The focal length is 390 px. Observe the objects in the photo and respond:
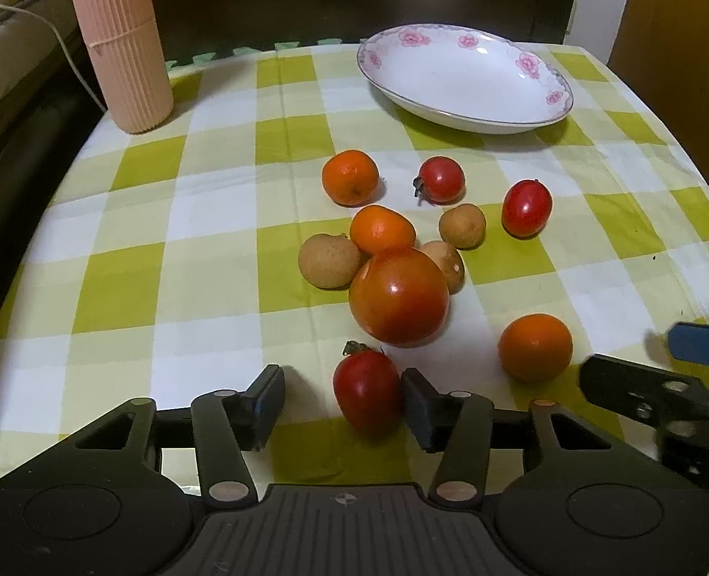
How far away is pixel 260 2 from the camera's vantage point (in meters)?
0.31

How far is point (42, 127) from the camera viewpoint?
24.0 centimetres

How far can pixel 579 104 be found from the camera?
306mm

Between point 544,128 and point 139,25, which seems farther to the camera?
point 544,128

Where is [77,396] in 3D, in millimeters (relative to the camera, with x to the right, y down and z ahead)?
(-141, 55, 154)

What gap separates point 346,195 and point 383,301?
0.09 m

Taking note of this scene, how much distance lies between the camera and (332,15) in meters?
0.34

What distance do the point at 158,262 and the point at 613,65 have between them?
3.571 ft

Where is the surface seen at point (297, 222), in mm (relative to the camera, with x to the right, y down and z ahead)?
(-33, -38, 219)

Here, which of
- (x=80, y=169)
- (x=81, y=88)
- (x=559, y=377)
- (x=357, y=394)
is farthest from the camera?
(x=81, y=88)

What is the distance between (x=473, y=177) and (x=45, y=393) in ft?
0.96

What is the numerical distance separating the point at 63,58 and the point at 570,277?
0.48 m

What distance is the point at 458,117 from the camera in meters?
0.23

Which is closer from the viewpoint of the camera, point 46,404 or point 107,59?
point 46,404

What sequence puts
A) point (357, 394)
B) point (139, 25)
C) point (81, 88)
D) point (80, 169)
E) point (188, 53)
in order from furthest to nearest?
point (188, 53) → point (81, 88) → point (80, 169) → point (139, 25) → point (357, 394)

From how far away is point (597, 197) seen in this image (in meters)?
0.24

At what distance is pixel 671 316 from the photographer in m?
0.19

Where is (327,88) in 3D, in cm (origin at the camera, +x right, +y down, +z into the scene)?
(-2.3, -17.3, 30.3)

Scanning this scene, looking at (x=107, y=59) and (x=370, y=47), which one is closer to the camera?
(x=107, y=59)

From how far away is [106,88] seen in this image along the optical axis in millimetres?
227

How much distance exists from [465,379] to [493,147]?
0.598 feet

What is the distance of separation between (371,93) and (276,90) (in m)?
0.08

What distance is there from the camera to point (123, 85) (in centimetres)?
22.8
